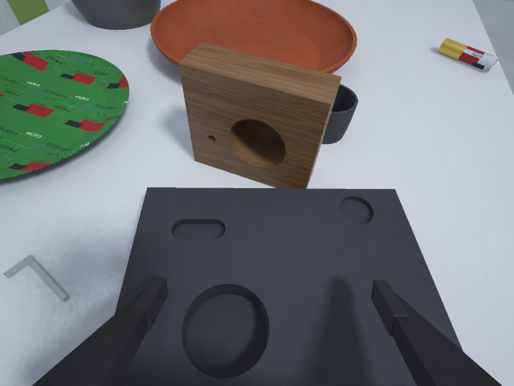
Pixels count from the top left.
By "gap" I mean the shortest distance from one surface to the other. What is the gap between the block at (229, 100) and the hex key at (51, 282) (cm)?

12.4cm

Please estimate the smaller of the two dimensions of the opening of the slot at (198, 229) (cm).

1.4cm

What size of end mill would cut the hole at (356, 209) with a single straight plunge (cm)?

2.3cm

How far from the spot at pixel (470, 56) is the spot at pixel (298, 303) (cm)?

39.1cm

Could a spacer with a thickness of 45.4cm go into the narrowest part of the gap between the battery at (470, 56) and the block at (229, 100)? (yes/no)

No

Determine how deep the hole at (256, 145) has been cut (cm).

2.7cm

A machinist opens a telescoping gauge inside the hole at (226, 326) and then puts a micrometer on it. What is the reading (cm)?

4.4cm

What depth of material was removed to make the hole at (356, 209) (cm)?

0.4cm

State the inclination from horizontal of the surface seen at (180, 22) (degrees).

40 degrees

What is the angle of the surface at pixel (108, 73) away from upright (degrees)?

64 degrees

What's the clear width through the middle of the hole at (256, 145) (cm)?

4.2cm

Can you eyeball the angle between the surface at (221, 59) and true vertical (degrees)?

90 degrees

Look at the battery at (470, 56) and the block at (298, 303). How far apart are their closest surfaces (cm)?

27.6cm

